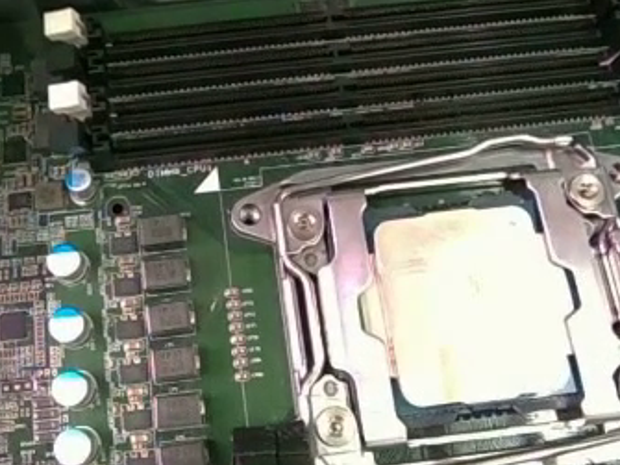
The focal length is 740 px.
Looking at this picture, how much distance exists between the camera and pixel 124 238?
176 mm

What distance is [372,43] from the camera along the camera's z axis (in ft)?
0.630

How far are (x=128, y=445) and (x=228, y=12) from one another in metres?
0.113

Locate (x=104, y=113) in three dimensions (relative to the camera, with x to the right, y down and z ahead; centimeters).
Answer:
(-5.0, -2.9, 17.2)

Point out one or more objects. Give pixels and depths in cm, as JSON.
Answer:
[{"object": "cpu cover", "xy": [321, 278], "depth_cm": 17.4}]

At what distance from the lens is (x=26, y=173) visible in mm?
177

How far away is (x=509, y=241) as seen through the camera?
0.585 feet

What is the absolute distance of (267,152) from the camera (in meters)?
0.186

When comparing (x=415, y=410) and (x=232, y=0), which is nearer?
(x=415, y=410)

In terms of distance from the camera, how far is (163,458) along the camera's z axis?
0.523ft

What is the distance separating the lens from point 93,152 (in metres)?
0.170

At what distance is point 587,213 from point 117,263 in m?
0.114

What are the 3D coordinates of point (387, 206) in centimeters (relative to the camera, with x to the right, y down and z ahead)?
(1.9, -0.7, 18.6)

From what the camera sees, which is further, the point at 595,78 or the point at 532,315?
the point at 595,78

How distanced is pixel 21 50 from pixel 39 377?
0.085 metres

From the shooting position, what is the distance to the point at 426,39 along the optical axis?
19.4 centimetres

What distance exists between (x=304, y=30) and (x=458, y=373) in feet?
0.304

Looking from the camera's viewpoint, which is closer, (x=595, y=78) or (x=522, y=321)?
(x=522, y=321)
